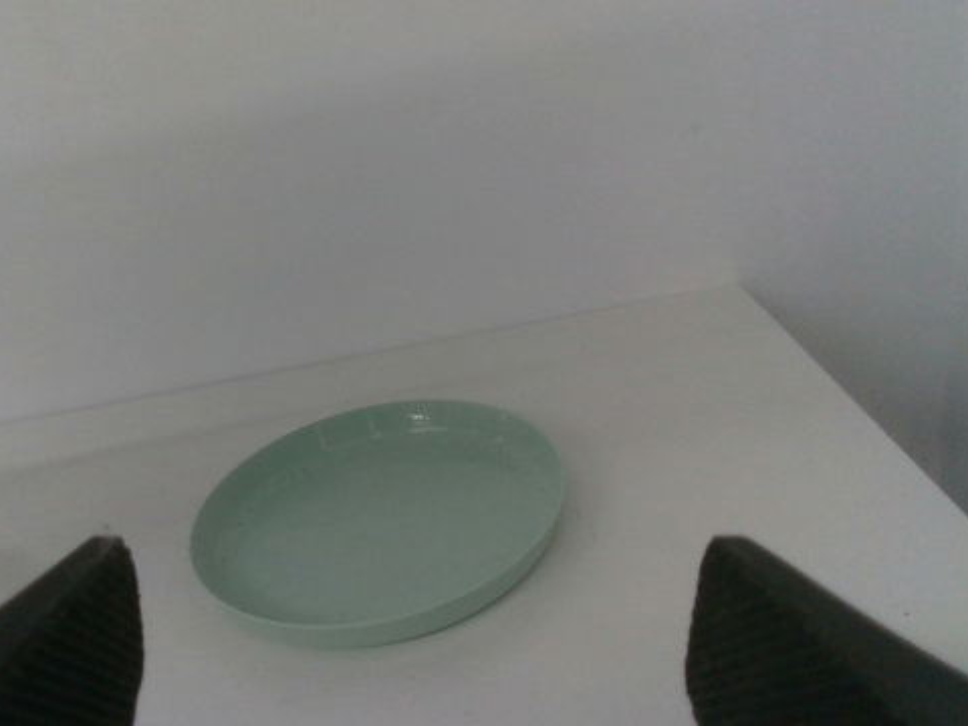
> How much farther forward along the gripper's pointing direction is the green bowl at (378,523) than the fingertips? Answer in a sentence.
Only counting the approach direction, the green bowl is forward of the fingertip plane by 29.8 cm.
